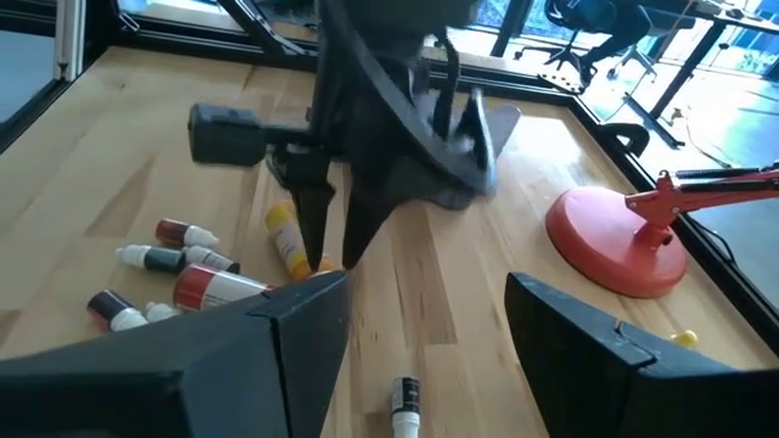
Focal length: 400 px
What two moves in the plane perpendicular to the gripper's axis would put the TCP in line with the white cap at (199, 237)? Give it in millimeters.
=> You'd move 171 mm left and 70 mm down.
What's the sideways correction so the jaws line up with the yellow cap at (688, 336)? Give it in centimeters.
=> Just about 15.0 cm right.
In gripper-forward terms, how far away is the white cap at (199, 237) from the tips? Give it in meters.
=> About 0.198 m along the axis.
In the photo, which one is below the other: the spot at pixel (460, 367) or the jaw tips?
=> In the photo, the spot at pixel (460, 367) is below the jaw tips.
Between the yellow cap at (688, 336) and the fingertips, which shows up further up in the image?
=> The fingertips are further up in the image.
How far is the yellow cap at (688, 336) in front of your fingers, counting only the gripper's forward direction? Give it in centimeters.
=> Looks like 8.5 cm.
